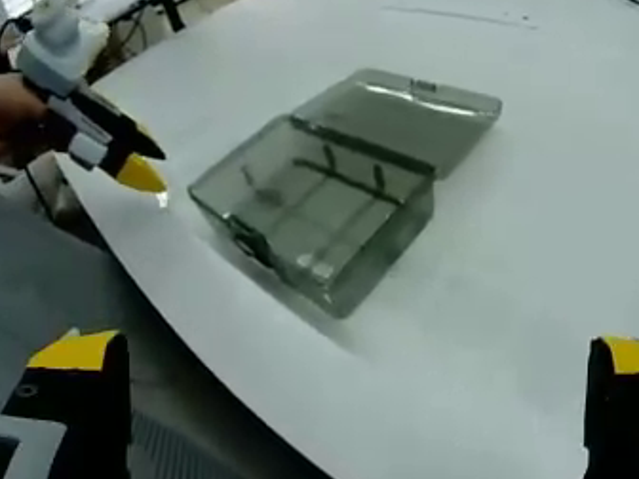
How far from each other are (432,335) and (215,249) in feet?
0.61

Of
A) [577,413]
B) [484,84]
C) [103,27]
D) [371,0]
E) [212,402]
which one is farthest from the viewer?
[371,0]

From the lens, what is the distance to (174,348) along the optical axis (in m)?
0.29

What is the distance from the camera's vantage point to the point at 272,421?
22.5 centimetres

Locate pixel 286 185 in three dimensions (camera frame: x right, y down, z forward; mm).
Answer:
(-30, -48, 356)

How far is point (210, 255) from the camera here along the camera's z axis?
0.32m

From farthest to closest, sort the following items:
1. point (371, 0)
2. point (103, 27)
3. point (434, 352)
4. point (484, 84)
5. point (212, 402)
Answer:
point (371, 0) > point (484, 84) > point (103, 27) > point (212, 402) > point (434, 352)

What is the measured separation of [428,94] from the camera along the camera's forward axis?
1.152 feet

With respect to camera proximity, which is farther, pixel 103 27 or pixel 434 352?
pixel 103 27

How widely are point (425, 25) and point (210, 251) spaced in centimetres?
45.0

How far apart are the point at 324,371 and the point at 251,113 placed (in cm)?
32.7

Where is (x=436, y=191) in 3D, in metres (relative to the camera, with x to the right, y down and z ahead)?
(0.093, -0.037, 0.309)

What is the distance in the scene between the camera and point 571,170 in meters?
0.28

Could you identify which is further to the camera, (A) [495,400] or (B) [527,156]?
(B) [527,156]

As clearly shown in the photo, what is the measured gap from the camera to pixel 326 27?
593mm

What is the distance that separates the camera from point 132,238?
0.36 metres

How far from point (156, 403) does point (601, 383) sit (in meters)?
0.26

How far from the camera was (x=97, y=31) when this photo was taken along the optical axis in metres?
0.27

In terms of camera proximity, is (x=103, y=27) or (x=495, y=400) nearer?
(x=495, y=400)

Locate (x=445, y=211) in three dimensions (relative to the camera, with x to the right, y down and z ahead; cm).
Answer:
(9.5, -1.9, 29.3)

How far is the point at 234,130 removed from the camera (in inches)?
17.37

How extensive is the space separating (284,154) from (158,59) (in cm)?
51.9

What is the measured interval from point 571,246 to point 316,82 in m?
0.35
